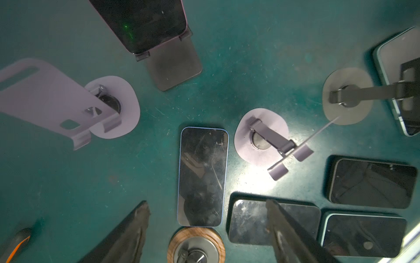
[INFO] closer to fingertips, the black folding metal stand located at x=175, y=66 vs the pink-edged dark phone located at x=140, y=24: the pink-edged dark phone
